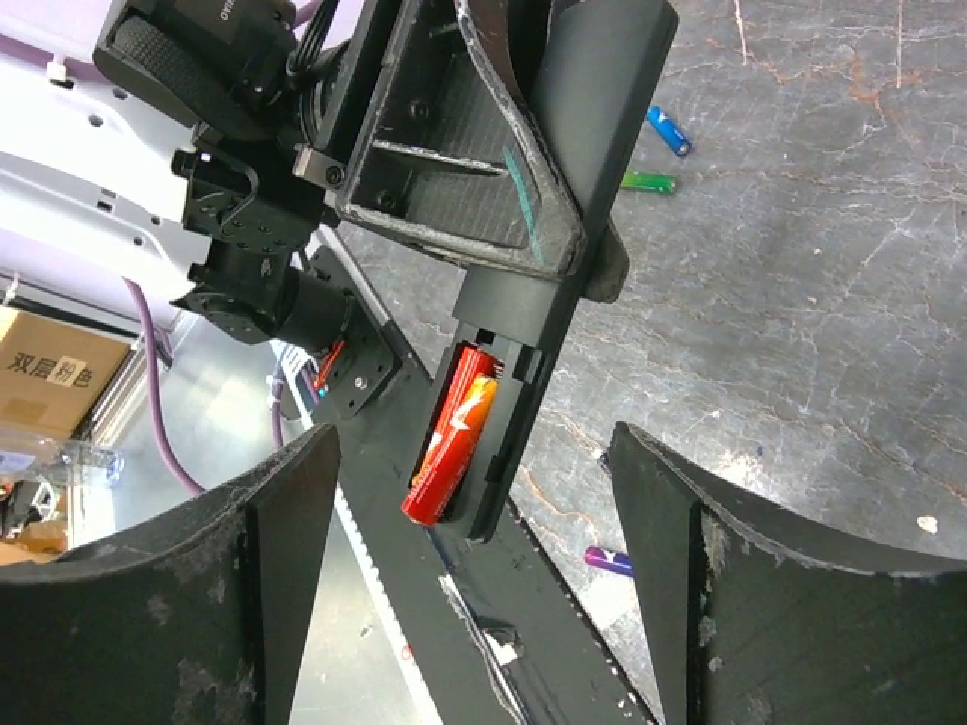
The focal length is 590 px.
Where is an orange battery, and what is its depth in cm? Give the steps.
Location: (438, 479)
Edge pixels: (414, 520), (493, 380)
Size in pixels = √((493 − 414)² + (520 − 380)²) = 161 px
Real size ≈ 4.3 cm
Distance from the camera = focal length × real size ÷ size in pixels = 590 × 4.3 ÷ 161 = 15.8 cm
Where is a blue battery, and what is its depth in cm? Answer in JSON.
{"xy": [662, 124], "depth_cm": 36.9}
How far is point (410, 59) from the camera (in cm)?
17.9
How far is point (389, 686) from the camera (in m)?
0.383
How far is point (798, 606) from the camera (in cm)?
6.2
